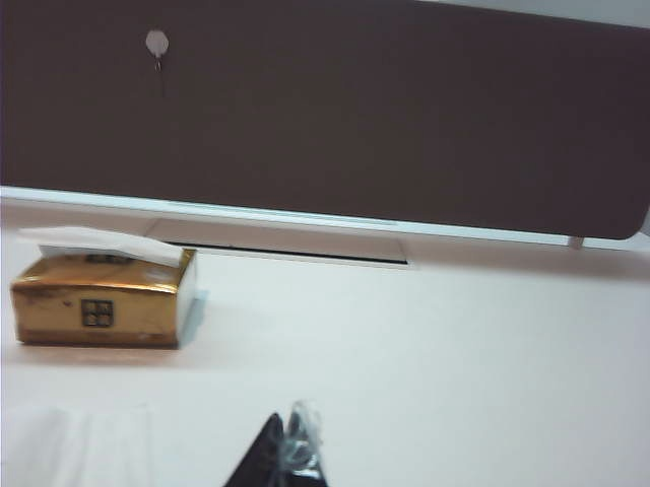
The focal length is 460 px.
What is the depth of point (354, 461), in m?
0.325
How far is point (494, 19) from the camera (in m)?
0.641
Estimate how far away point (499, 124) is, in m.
0.697
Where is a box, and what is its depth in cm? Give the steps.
Position in the image: (102, 304)
Edge pixels: (103, 255), (103, 344)
Span in pixels = 344 - 255 = 89 px
Actual span ~ 7.9 cm
Depth = focal length * actual span / span in pixels = 460 * 7.9 / 89 = 40.8 cm
